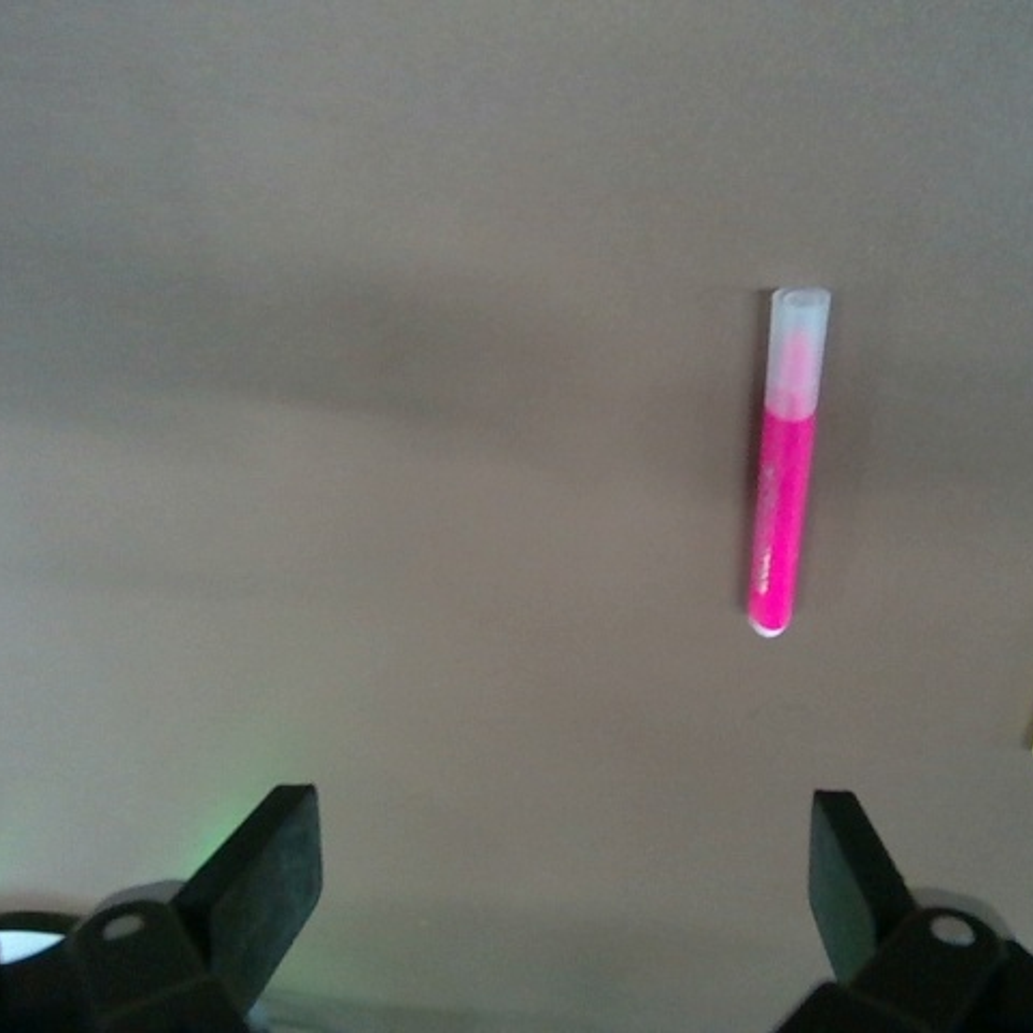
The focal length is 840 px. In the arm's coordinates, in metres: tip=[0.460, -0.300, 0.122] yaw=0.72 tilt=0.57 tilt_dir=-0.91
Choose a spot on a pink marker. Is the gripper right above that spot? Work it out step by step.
Pink marker: pixel (799, 310)
Going straight down, the gripper lands at: (596, 464)
Offset right in the picture ≈ 0.058 m
Offset up in the picture ≈ 0.056 m
Picture right, in the arm's axes = (cos(yaw), sin(yaw)) = (cos(0.72), sin(0.72)) = (0.752, 0.659)
Picture up, in the arm's axes = (-sin(yaw), cos(yaw)) = (-0.659, 0.752)
Move = offset right · picture right + offset up · picture up = 0.058 · (0.752, 0.659) + 0.056 · (-0.659, 0.752) = (0.007, 0.080) m
Goal = tip + move = (0.460, -0.300) + (0.007, 0.080) = (0.467, -0.220) m
Distance to move = √(0.007² + 0.080²) = 0.080 m
Lined up (within 0.02 m)? 0.080 ≥ 0.02, so no
